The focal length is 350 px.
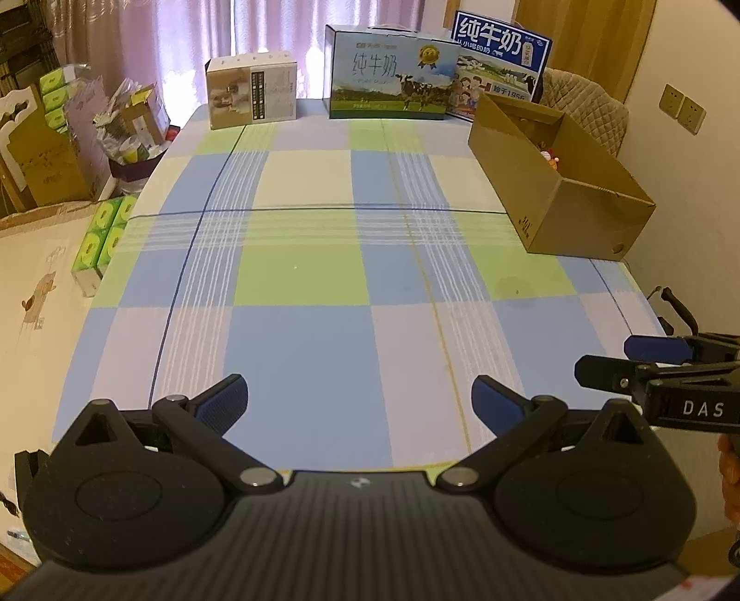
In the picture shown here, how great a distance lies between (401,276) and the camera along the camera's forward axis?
1.344 ft

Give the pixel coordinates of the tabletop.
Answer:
(301,278)

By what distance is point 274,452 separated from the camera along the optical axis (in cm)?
26.7

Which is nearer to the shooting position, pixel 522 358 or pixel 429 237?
pixel 522 358

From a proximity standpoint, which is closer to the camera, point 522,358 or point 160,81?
point 522,358

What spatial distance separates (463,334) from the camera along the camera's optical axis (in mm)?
362

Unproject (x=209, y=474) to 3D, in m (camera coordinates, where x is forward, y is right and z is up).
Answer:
(0.057, -0.030, -0.035)

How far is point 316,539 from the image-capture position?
1.74 inches

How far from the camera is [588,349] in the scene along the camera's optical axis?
36.0cm

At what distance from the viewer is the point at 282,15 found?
1.140m

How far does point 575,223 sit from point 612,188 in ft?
0.621

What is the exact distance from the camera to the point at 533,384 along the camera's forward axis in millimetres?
327

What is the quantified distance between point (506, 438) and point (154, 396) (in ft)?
1.046

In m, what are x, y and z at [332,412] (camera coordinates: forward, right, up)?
(0.296, -0.025, -0.105)

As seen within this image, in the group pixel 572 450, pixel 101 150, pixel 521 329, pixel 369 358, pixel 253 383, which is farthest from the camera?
pixel 101 150

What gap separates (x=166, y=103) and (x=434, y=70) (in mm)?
1417

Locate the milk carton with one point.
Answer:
(389, 74)

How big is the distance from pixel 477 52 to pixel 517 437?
0.839 meters

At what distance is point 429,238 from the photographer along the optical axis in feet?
1.505
